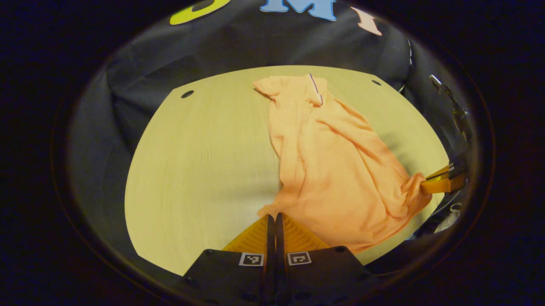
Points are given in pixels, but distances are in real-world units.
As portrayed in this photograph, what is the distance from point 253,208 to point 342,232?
13.9cm

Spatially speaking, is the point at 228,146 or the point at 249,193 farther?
the point at 228,146

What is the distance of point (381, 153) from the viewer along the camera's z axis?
0.709 ft

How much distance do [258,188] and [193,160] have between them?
0.14 m

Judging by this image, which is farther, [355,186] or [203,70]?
[203,70]

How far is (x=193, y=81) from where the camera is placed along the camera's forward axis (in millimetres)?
483

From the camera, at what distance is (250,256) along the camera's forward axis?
0.205 feet

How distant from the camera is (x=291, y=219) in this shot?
0.13 metres

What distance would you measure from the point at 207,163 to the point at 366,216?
292 mm

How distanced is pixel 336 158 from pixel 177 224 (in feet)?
1.03

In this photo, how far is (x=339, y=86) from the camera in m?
0.39

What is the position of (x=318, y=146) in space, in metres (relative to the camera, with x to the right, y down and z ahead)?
(0.081, -0.021, 0.235)

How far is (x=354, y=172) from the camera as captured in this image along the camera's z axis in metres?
0.20

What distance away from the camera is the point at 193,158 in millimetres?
238

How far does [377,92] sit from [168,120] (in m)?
0.78

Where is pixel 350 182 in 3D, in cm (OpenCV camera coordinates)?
(12.7, 4.8, 19.5)

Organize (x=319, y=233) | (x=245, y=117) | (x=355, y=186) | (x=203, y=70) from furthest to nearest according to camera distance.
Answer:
(x=203, y=70), (x=245, y=117), (x=355, y=186), (x=319, y=233)

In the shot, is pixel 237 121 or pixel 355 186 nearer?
pixel 355 186

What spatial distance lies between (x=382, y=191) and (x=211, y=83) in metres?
0.66

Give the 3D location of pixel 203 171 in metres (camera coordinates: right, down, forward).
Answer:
(-0.125, 0.030, 0.221)

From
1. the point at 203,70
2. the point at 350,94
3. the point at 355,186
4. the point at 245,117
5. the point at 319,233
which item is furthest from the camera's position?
the point at 203,70

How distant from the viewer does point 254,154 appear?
0.24 meters

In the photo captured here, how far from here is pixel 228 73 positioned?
485mm
